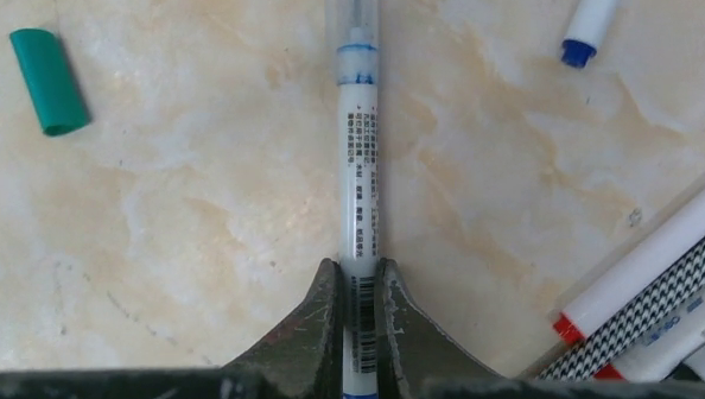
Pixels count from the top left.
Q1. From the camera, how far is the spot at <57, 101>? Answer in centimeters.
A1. 15.6 centimetres

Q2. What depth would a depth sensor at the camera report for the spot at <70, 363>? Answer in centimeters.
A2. 16.6 centimetres

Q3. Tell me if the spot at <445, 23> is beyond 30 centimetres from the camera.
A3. no

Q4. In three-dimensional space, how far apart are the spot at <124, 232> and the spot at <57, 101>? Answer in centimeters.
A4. 4.3 centimetres

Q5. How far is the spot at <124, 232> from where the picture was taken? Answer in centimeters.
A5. 16.3 centimetres

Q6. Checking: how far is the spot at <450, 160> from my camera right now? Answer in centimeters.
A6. 15.0 centimetres

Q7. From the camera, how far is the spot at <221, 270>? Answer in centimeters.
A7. 15.9 centimetres

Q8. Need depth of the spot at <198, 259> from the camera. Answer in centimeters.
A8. 16.0 centimetres

